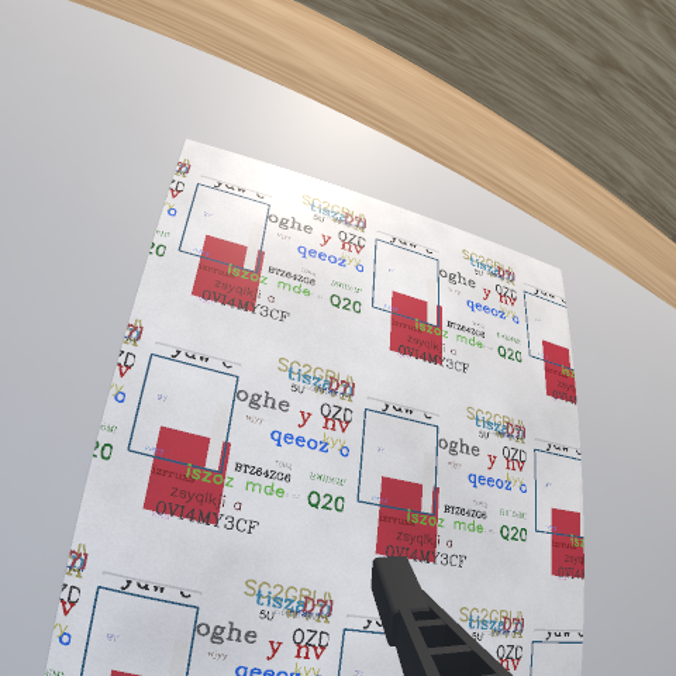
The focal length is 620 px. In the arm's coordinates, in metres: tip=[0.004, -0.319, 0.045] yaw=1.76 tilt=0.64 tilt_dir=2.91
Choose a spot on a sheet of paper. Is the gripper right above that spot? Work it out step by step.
Sheet of paper: at (326, 441)
Going straight down, the gripper lands at: (135, 587)
Error right in the picture: about 0.067 m
Error up in the picture: about 0.056 m
Picture right, in the arm's axes = (cos(yaw), sin(yaw)) = (cos(1.76), sin(1.76)) = (-0.188, 0.982)
Picture up, in the arm's axes = (-sin(yaw), cos(yaw)) = (-0.982, -0.188)
Move = error right * picture right + error up * picture up = 0.067 * (-0.188, 0.982) + 0.056 * (-0.982, -0.188) = (-0.068, 0.055) m
Target = tip + move = (0.004, -0.319) + (-0.068, 0.055) = (-0.064, -0.264) m
Length of the move = sqrt((-0.068)^2 + 0.055^2) = 0.087 m
Lined up (within 0.02 m)? 0.087 >= 0.02, so no
